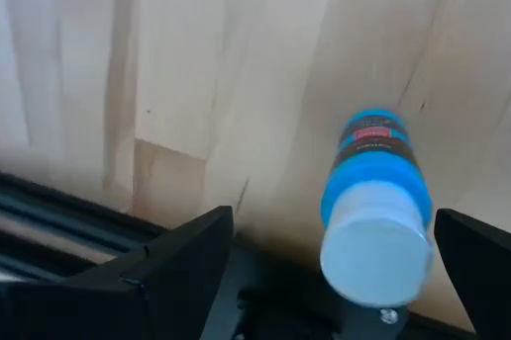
How far off is the blue paint bottle at (372,167) from the fingertips in each gripper direction? No need to be exact. Answer: Right by 1 centimetre; up by 2 centimetres; back by 1 centimetre
